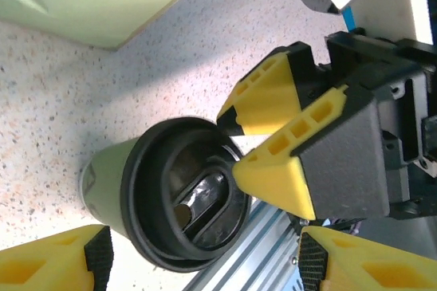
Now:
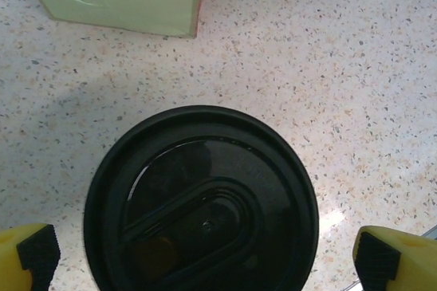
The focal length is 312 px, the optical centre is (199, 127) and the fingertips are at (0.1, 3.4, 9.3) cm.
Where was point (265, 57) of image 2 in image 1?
[168, 72]
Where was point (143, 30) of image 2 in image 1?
[73, 38]
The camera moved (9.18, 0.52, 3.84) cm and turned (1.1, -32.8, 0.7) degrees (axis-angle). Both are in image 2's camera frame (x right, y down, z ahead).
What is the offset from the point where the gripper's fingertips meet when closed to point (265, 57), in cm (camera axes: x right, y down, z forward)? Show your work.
Match in image 1: (168, 72)
Lens distortion: small
With the camera's turn undone = (168, 72) rotated by (-1.1, 32.8, -0.7) degrees = (358, 71)
Shift in x = 358 − 265 = 93 px
Pixels from centre = 358 − 199 = 159 px
Depth = (focal length × move right − pixels from centre × move ahead) / shift = (312 × 9.18 − 159 × 3.84) / 93 = (2864.16 − 610.56) / 93 = 2253.6 / 93 = 24.2 cm
Right of the camera = (x − centre x) × depth / focal length = (265 − 199) × 24.2 / 312 = 5.1 cm
Down from the camera = (y − centre y) × depth / focal length = (57 − 127) × 24.2 / 312 = -5.4 cm
Offset = (right, down, depth) − fingertips = (5.1, -5.4, 24.2) − (0.1, 3.4, 9.3) = (5.0, -8.8, 14.9) cm
Is that point where the fingertips would close? no
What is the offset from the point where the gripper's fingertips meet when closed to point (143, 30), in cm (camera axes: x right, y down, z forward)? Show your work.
Match in image 1: (73, 38)
Lens distortion: small
With the camera's turn undone = (73, 38) rotated by (-1.1, 32.8, -0.7) degrees = (258, 50)
Shift in x = 258 − 143 = 115 px
Pixels from centre = 258 − 199 = 59 px
Depth = (focal length × move right − pixels from centre × move ahead) / shift = (312 × 9.18 − 59 × 3.84) / 115 = (2864.16 − 226.56) / 115 = 2637.6 / 115 = 22.9 cm
Right of the camera = (x − centre x) × depth / focal length = (143 − 199) × 22.9 / 312 = -4.1 cm
Down from the camera = (y − centre y) × depth / focal length = (30 − 127) × 22.9 / 312 = -7.1 cm
Offset = (right, down, depth) − fingertips = (-4.1, -7.1, 22.9) − (0.1, 3.4, 9.3) = (-4.2, -10.5, 13.6) cm
Is that point where the fingertips would close? no
